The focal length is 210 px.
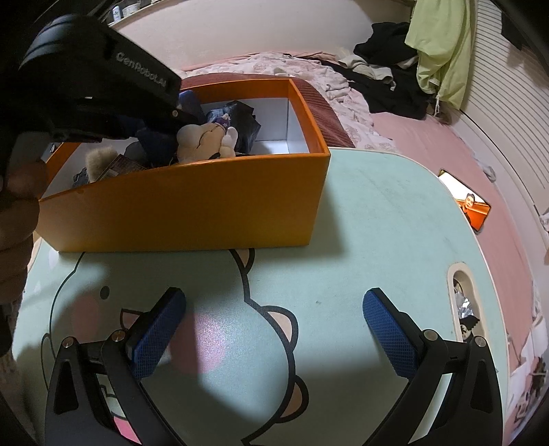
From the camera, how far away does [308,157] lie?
3.09 inches

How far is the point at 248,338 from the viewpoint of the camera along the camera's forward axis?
10.1 centimetres

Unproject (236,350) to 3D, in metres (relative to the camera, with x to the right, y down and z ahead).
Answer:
(-0.019, 0.063, 0.097)

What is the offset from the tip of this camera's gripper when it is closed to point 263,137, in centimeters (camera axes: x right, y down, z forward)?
(-1.1, -12.4, 5.6)

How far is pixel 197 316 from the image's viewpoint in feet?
0.35

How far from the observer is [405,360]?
0.06 m

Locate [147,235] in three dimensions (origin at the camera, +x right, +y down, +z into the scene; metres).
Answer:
(-0.076, 0.003, 0.112)

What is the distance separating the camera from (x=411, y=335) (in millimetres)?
65

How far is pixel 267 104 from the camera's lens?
6.43 inches

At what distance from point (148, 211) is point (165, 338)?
0.06m

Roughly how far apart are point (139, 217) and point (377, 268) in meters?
0.15

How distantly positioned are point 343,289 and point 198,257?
9.0 centimetres

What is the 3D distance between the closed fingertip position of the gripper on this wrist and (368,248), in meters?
0.07

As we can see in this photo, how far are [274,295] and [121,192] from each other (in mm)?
98

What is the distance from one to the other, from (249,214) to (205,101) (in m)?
0.13

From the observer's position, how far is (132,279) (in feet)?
0.38

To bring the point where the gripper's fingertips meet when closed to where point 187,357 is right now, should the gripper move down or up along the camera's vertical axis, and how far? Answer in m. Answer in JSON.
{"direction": "down", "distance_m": 0.033}

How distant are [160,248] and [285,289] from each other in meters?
0.09

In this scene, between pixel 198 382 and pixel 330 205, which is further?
pixel 330 205

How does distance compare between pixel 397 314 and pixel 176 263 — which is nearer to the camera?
pixel 397 314

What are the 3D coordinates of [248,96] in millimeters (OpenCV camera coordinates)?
(-21, -117, 157)

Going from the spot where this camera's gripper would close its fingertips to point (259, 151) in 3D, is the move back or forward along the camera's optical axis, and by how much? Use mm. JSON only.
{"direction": "forward", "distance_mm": 50}

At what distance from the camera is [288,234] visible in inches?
4.74

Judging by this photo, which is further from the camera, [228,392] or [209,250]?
[209,250]

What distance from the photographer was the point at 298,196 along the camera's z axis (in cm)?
9.5
